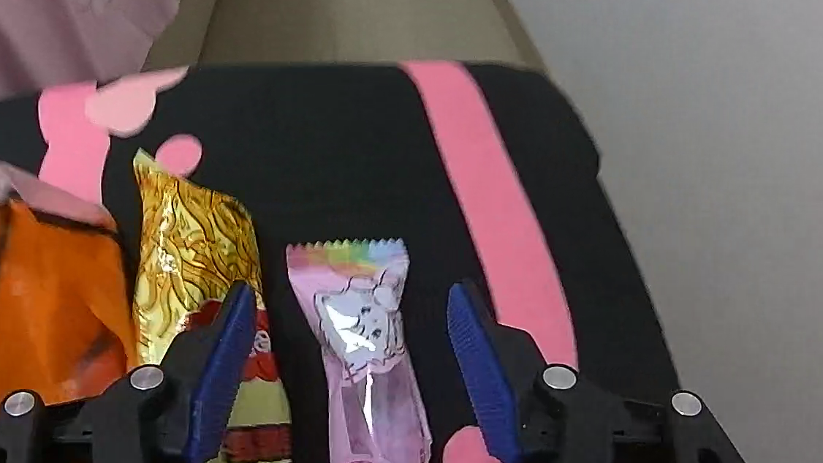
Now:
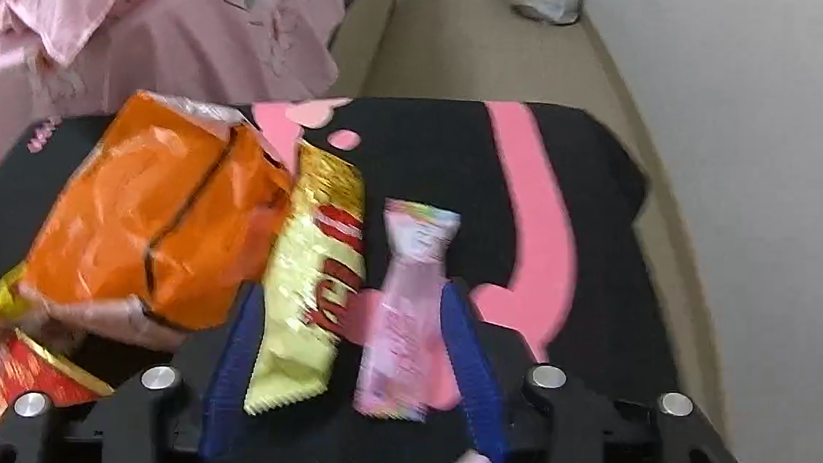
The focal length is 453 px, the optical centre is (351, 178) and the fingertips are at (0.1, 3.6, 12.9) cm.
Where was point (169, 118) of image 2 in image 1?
out of view
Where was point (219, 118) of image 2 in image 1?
out of view
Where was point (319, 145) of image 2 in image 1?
[162, 170]
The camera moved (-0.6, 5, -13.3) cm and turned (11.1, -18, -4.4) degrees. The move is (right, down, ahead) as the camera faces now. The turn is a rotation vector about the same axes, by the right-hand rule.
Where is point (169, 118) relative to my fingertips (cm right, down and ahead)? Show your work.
Match in image 1: out of view, so can't triangulate
Depth ≈ 24.5 cm
Right of the camera ≈ -10.5 cm
Down from the camera ≈ -3.5 cm
From the fingertips = (right, down, depth) − fingertips = (-10.5, -3.5, 24.5) − (0.1, 3.6, 12.9) = (-10.6, -7.1, 11.6) cm
If I closed now, would that point be between the fingertips? no
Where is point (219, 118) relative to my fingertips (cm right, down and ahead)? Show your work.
Match in image 1: out of view, so can't triangulate
Depth ≈ 24.6 cm
Right of the camera ≈ -7.4 cm
Down from the camera ≈ -3.4 cm
From the fingertips = (right, down, depth) − fingertips = (-7.4, -3.4, 24.6) − (0.1, 3.6, 12.9) = (-7.5, -7.0, 11.7) cm
If I closed now, would that point be between the fingertips? no
